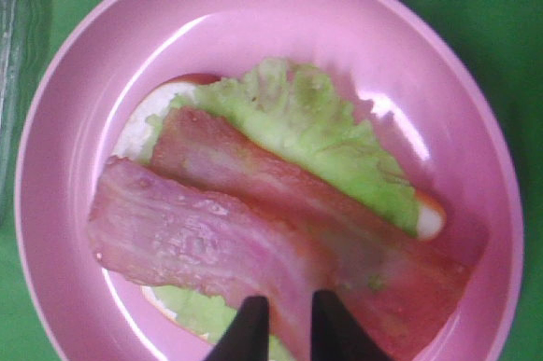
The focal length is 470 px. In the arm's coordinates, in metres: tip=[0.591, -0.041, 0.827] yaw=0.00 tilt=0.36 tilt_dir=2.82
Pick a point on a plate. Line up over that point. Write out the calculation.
Plate: at (127, 354)
Where the gripper would land: (327, 260)
Offset right in the picture: about -0.099 m
Offset up in the picture: about -0.066 m
Picture right, in the arm's axes = (cos(yaw), sin(yaw)) = (cos(0.00), sin(0.00)) = (1.000, 0.000)
Picture up, in the arm's axes = (-sin(yaw), cos(yaw)) = (0.000, 1.000)
Move = offset right * picture right + offset up * picture up = -0.099 * (1.000, 0.000) + (-0.066) * (0.000, 1.000) = (-0.099, -0.066) m
Goal = tip + move = (0.591, -0.041) + (-0.099, -0.066) = (0.492, -0.107) m
Length of the move = sqrt((-0.099)^2 + (-0.066)^2) = 0.119 m
Lined up already (within 0.02 m)? 0.119 >= 0.02, so no
